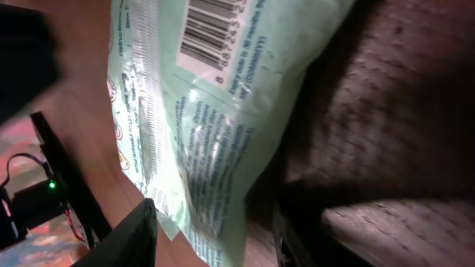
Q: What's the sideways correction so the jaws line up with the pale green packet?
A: Looks like 0.003 m right.
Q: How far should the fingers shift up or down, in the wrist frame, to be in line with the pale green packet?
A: 0.063 m up in the tool frame.
